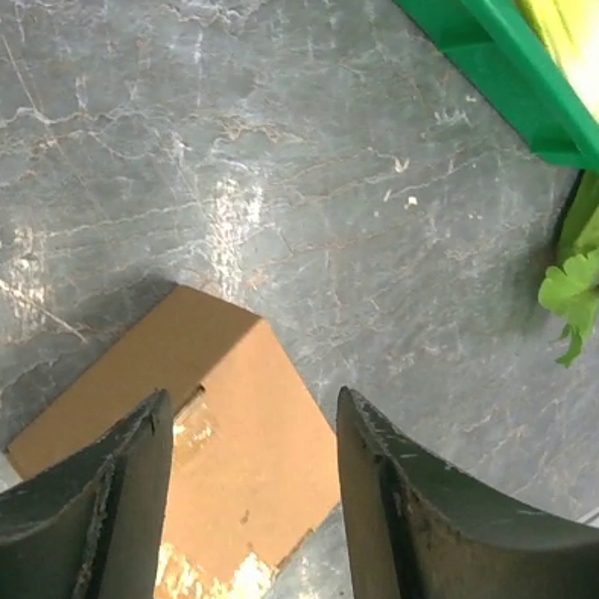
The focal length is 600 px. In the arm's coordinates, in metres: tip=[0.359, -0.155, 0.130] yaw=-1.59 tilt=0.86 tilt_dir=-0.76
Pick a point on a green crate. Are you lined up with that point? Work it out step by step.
Green crate: pixel (481, 38)
Where the gripper would land if lowered straight down: (71, 313)
Gap right in the image ~ 0.201 m
Gap up in the image ~ 0.117 m
Image right, in the arm's axes = (cos(yaw), sin(yaw)) = (cos(-1.59), sin(-1.59)) = (-0.019, -1.000)
Image up, in the arm's axes = (-sin(yaw), cos(yaw)) = (1.000, -0.019)
Move = gap right * image right + gap up * image up = 0.201 * (-0.019, -1.000) + 0.117 * (1.000, -0.019) = (0.113, -0.203) m
Target = tip + move = (0.359, -0.155) + (0.113, -0.203) = (0.472, -0.358) m
Distance to move = sqrt(0.113**2 + (-0.203)**2) = 0.232 m
Lined up (within 0.02 m)? 0.232 >= 0.02, so no
